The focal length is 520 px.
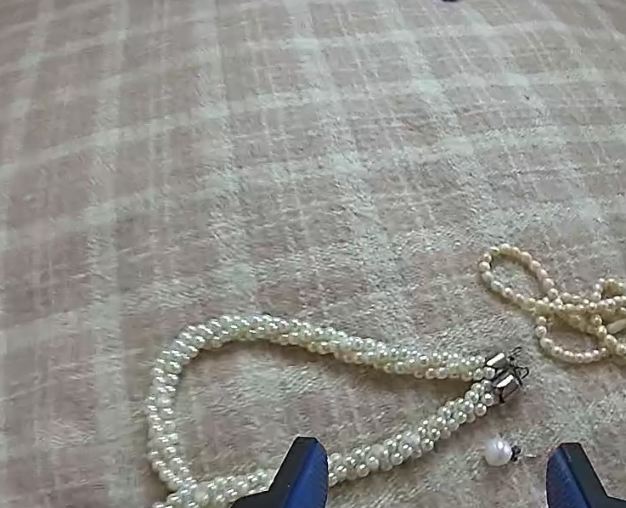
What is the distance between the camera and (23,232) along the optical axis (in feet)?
0.622

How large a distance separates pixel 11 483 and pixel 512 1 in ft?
1.113

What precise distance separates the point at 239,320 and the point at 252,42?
146mm

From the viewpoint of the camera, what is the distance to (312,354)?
16.6 cm

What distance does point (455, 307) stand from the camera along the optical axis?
0.173 meters

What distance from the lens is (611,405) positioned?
0.152 meters

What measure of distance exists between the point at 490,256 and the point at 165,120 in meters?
0.146

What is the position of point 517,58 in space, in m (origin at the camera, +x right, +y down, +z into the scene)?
(0.100, -0.105, 0.244)

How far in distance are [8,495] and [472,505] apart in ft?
0.497

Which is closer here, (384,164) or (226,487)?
(226,487)

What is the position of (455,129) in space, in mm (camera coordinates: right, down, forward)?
(59, -54, 215)

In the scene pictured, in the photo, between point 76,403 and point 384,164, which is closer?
point 76,403

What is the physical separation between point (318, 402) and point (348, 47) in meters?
0.169

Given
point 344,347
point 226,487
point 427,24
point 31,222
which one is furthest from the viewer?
point 427,24

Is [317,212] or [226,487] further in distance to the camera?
[317,212]

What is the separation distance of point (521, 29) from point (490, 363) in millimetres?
199

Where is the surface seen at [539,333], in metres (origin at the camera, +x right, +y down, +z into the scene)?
(0.077, 0.026, 0.165)

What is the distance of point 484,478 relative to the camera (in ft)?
0.470

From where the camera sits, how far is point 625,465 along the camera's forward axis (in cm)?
14.1

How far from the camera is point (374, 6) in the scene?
26.3 centimetres

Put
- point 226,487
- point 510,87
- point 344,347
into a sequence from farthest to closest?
point 510,87 → point 344,347 → point 226,487

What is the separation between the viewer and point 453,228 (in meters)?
0.189

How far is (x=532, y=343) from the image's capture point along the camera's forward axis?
16.5 centimetres
